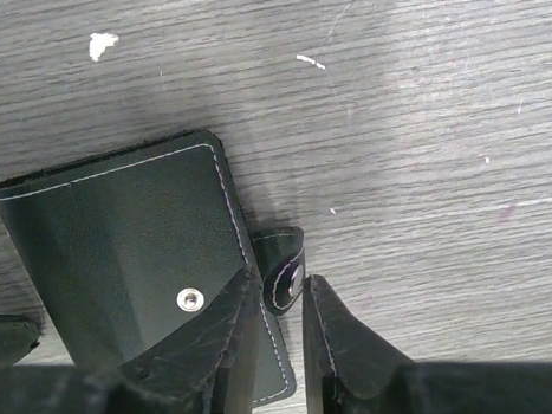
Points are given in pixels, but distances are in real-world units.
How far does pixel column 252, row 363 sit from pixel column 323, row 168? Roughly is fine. 7 centimeters
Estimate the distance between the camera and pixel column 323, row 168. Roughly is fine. 18 centimeters
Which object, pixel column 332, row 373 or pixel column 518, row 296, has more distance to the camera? pixel column 518, row 296
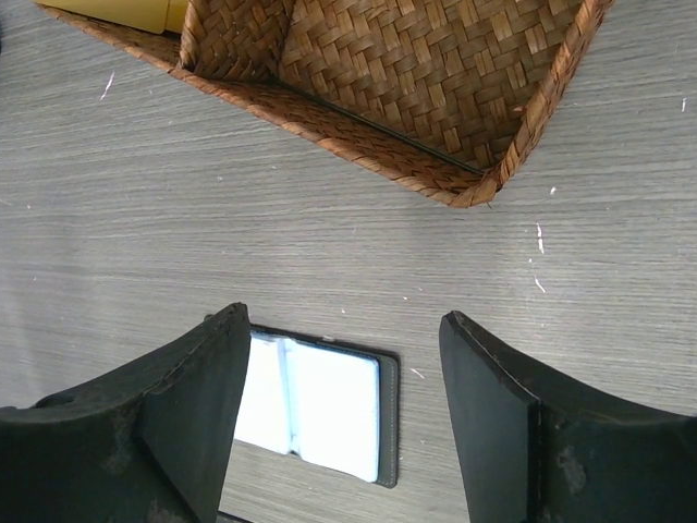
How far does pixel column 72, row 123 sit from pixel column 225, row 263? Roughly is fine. 17 centimeters
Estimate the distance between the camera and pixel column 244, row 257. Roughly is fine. 33 centimeters
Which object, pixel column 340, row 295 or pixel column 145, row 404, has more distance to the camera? pixel column 340, row 295
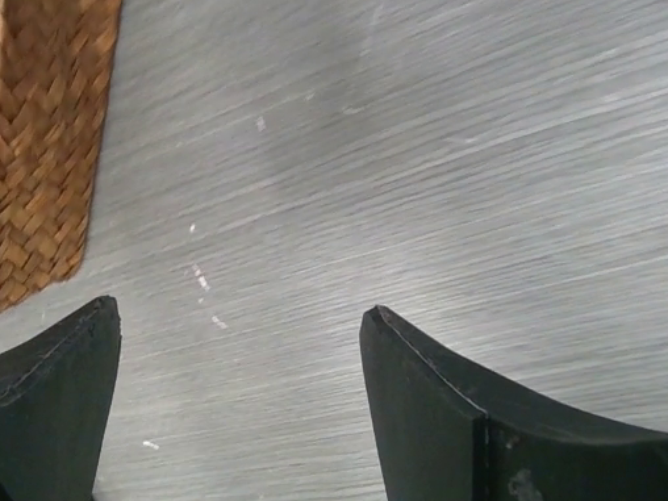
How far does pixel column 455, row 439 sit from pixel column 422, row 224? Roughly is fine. 18 centimeters
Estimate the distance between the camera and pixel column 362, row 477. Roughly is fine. 30 centimeters
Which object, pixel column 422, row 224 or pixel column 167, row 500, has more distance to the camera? pixel column 167, row 500
